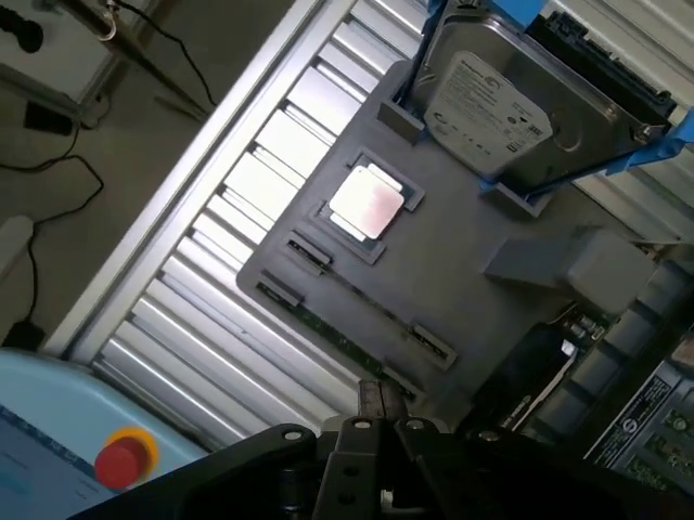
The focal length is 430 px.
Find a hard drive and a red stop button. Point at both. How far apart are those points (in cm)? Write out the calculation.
Hard drive: at (534, 107), depth ≈ 19.4 cm
Red stop button: at (121, 463), depth ≈ 26.8 cm
Offset across the image ≈ 30.2 cm
Depth offset = 26.8 − 19.4 = 7.4 cm
Total distance = √(offset across the image² + depth offset²) = √(30.2² + 7.4²) = 31.1 cm
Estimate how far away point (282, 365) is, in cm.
32.9
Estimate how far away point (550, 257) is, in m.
0.219
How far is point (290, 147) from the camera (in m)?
0.320
